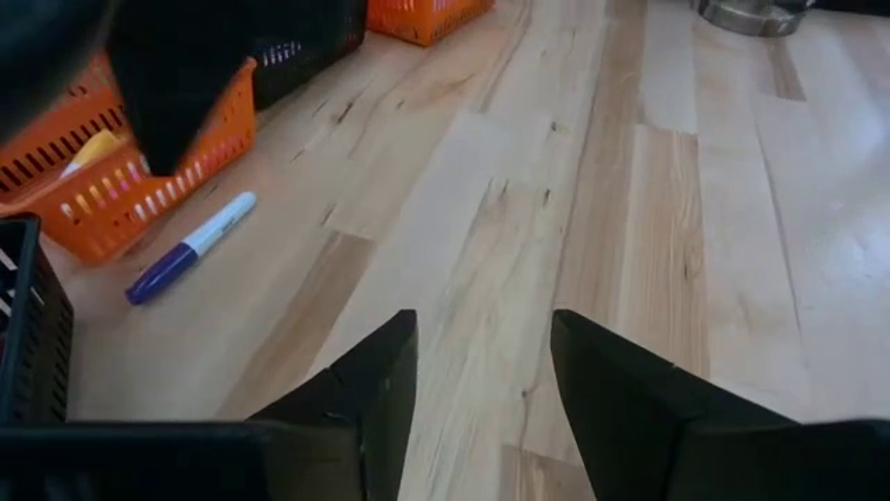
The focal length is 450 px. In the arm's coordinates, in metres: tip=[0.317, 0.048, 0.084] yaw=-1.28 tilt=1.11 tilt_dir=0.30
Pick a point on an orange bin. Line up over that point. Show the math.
Orange bin: pixel (98, 206)
Going straight down, the gripper lands at: (479, 469)
Gap right in the picture ≈ -0.185 m
Gap up in the picture ≈ 0.108 m
Picture right, in the arm's axes = (cos(yaw), sin(yaw)) = (cos(-1.28), sin(-1.28)) = (0.287, -0.958)
Picture up, in the arm's axes = (-sin(yaw), cos(yaw)) = (0.958, 0.287)
Move = gap right · picture right + gap up · picture up = -0.185 · (0.287, -0.958) + 0.108 · (0.958, 0.287) = (0.050, 0.208) m
New position = tip + move = (0.317, 0.048) + (0.050, 0.208) = (0.367, 0.256) m
Distance to move = √(0.050² + 0.208²) = 0.214 m
Lined up already (within 0.02 m)? 0.214 ≥ 0.02, so no
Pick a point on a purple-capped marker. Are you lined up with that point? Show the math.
Purple-capped marker: pixel (196, 244)
Going straight down, the gripper lands at: (479, 469)
Gap right in the picture ≈ -0.146 m
Gap up in the picture ≈ 0.107 m
Picture right, in the arm's axes = (cos(yaw), sin(yaw)) = (cos(-1.28), sin(-1.28)) = (0.287, -0.958)
Picture up, in the arm's axes = (-sin(yaw), cos(yaw)) = (0.958, 0.287)
Move = gap right · picture right + gap up · picture up = -0.146 · (0.287, -0.958) + 0.107 · (0.958, 0.287) = (0.061, 0.171) m
New position = tip + move = (0.317, 0.048) + (0.061, 0.171) = (0.378, 0.219) m
Distance to move = √(0.061² + 0.171²) = 0.182 m
Lined up (within 0.02 m)? 0.182 ≥ 0.02, so no
